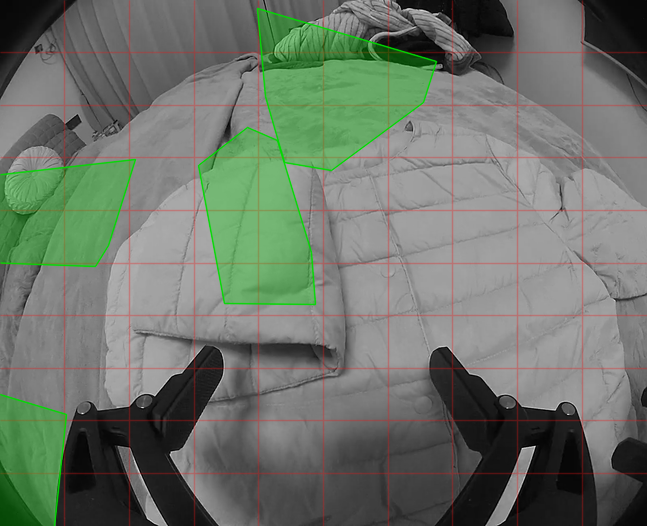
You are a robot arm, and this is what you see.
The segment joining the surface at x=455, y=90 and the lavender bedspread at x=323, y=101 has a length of 27 cm.
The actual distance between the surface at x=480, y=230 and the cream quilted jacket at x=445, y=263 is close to 5 cm.
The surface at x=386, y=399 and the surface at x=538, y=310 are 12 cm apart.
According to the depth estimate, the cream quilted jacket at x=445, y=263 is 15 cm from the camera.
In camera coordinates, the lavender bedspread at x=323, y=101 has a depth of 36 cm.
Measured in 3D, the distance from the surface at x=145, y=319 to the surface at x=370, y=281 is 15 cm.
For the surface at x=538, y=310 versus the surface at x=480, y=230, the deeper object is the surface at x=480, y=230.
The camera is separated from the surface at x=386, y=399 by 12 cm.
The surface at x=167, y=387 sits 7 cm from the camera.
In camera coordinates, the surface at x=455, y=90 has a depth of 35 cm.
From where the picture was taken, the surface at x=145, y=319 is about 13 cm away.
